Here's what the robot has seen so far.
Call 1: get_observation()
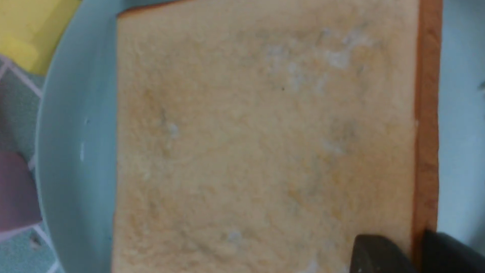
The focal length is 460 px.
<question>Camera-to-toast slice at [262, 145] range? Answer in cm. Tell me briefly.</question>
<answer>13.6 centimeters, roughly.</answer>
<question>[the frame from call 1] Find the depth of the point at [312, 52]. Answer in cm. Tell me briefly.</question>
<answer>It's about 13.0 centimeters away.</answer>
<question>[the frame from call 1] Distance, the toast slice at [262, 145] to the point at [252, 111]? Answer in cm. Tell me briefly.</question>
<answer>The distance is about 1.0 centimeters.</answer>
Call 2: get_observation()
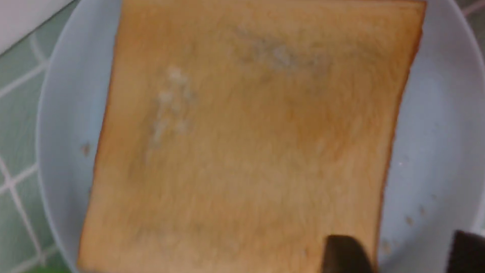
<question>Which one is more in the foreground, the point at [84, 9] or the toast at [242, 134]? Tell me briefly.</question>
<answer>The toast at [242, 134] is in front.</answer>
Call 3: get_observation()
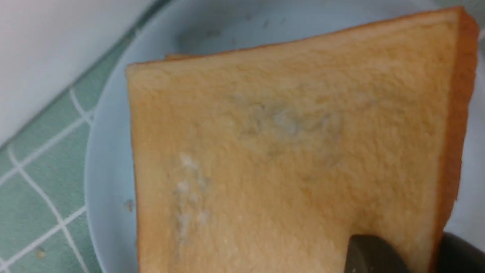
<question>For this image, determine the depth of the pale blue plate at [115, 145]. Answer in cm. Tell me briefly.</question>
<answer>23.8 centimeters.</answer>
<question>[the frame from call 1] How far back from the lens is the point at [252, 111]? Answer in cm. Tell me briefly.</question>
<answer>About 13.7 centimeters.</answer>
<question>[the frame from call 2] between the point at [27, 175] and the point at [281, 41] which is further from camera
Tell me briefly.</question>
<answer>Probably the point at [27, 175].</answer>
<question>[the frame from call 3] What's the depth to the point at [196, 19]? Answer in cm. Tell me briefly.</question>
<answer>22.3 centimeters, roughly.</answer>
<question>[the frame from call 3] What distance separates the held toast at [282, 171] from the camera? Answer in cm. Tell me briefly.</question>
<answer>That's 13.8 centimeters.</answer>
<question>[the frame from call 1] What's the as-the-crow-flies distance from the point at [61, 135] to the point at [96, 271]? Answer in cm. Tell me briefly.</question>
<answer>About 5.8 centimeters.</answer>
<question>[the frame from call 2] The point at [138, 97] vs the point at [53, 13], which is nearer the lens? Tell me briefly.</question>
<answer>The point at [138, 97] sits closer.</answer>
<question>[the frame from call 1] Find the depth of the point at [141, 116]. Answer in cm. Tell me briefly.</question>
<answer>Roughly 15.5 centimeters from the viewpoint.</answer>
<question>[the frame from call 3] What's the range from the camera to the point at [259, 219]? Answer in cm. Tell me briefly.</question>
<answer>The point at [259, 219] sits about 13.9 centimeters away.</answer>
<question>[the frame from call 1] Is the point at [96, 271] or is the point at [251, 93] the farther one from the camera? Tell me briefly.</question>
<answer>It would be the point at [96, 271].</answer>
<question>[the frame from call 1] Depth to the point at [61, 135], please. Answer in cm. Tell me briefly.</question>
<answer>That's 18.5 centimeters.</answer>
